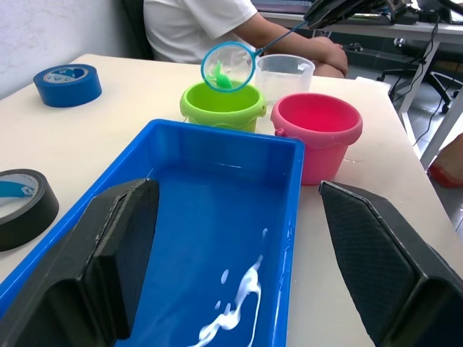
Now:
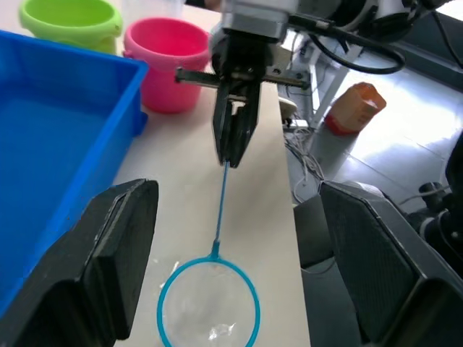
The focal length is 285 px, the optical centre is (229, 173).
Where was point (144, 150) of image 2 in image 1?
[298, 226]
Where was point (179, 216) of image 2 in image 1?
hidden
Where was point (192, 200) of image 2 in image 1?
hidden
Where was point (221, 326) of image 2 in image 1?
out of view
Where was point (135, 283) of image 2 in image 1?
on the gripper
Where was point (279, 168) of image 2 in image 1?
[452, 245]
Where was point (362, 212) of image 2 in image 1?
on the gripper
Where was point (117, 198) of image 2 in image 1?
on the gripper
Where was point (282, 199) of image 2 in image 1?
out of view
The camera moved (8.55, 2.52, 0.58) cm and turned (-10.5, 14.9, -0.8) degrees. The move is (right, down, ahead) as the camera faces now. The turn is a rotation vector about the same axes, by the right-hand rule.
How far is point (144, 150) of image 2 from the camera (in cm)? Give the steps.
Match in image 1: (298, 226)
Lens distortion: small
With the camera's turn undone = (298, 226) rotated by (10.5, -14.9, 0.8) degrees = (222, 173)
Parallax in x = 222 − 144 = 78 px
Pixels from centre = 222 − 229 = -7 px
Depth = (focal length × move right − pixels from centre × move ahead) ÷ parallax = (285 × 8.55 − (-7) × 0.58) ÷ 78 = (2436.75 − (-4.06)) ÷ 78 = 2440.81 ÷ 78 = 31.3 cm
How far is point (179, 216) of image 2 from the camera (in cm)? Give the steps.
Match in image 1: hidden, so can't triangulate
Depth by eye ≈ 25.7 cm
